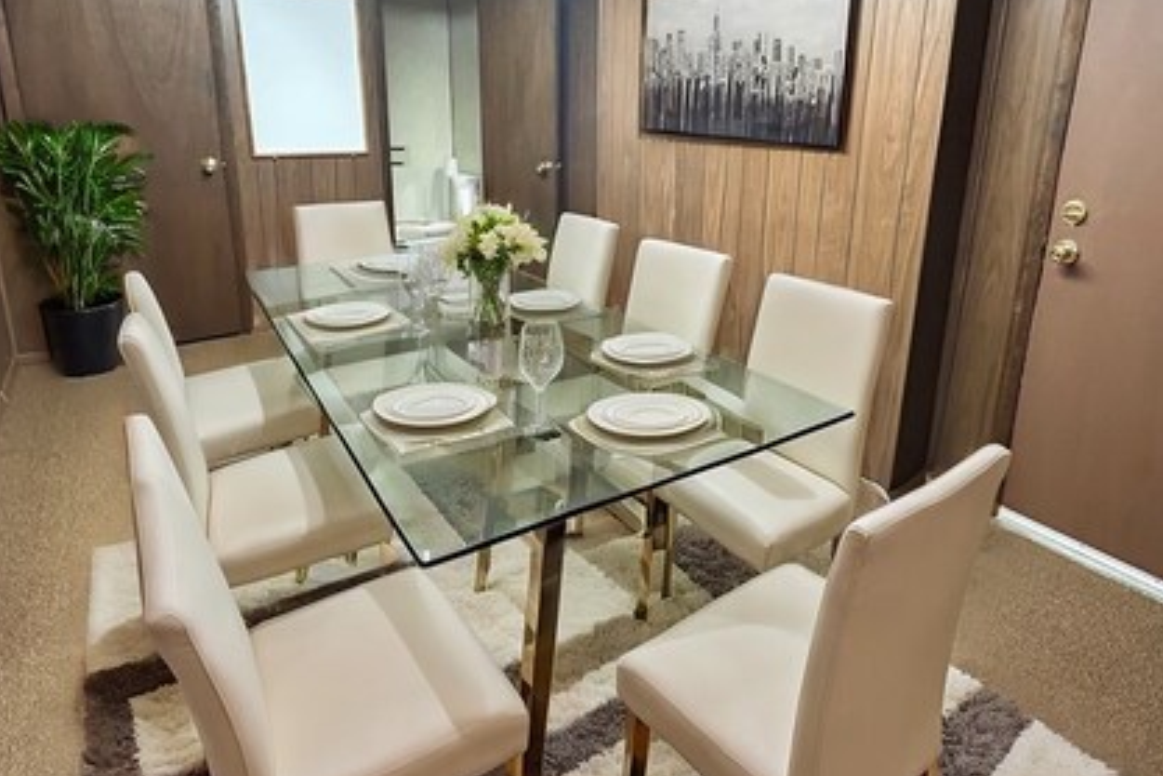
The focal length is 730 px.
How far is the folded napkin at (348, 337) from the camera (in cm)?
203.6
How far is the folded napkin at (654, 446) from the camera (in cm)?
146.9
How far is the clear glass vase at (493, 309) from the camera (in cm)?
198.0
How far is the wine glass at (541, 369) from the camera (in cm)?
155.8
